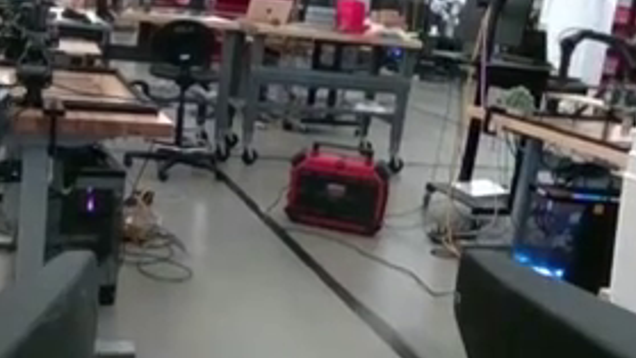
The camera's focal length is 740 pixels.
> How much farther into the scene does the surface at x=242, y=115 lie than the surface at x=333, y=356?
2.61 metres.
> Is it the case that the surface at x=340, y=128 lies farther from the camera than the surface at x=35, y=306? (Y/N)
Y.
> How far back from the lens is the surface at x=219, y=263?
3.60 metres.
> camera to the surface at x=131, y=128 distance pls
2.24 metres.
